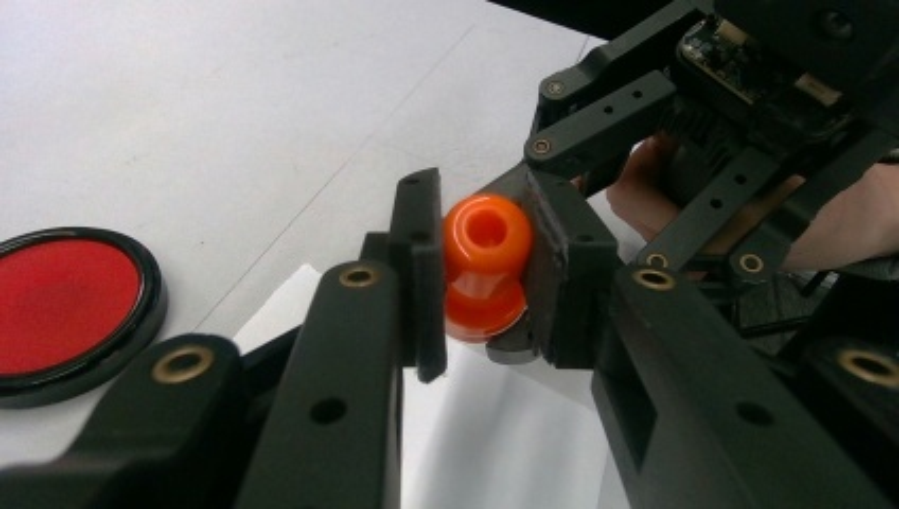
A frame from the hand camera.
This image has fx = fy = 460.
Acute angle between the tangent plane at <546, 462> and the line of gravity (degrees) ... 90 deg
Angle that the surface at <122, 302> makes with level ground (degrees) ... 4 deg
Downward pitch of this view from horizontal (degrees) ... 49 deg
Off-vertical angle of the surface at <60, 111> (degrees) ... 90 deg
